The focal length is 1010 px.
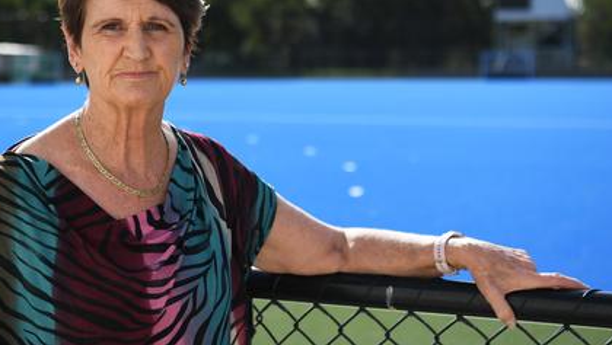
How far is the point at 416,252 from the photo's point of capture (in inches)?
98.0

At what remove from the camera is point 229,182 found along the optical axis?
2429 mm

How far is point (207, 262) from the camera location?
2.25 metres

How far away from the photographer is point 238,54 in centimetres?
6753

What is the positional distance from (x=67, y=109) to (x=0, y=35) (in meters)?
38.9

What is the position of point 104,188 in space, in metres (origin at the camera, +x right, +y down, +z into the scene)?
(-0.44, 0.04, 2.20)

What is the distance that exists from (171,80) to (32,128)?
19.0 meters

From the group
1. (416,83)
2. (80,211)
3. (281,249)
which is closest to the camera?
(80,211)

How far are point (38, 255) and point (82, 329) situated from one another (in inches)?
7.3

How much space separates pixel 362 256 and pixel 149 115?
643 millimetres

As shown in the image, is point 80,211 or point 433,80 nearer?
point 80,211

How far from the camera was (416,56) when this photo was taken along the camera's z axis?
6707 centimetres

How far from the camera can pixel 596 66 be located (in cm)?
5991

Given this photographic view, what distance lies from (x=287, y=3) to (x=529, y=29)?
59.3ft

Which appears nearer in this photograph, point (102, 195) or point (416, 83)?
point (102, 195)

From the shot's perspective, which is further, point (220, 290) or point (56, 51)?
point (56, 51)

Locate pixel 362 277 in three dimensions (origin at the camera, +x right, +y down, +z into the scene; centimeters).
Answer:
(13, 25, 243)

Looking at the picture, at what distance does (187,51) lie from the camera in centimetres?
241

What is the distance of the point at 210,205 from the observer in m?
2.32

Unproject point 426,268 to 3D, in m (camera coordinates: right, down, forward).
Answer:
(0.29, 0.24, 2.49)

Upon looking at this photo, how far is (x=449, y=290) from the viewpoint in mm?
2310

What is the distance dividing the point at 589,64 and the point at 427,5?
20578mm

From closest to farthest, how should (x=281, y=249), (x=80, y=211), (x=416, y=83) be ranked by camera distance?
(x=80, y=211)
(x=281, y=249)
(x=416, y=83)
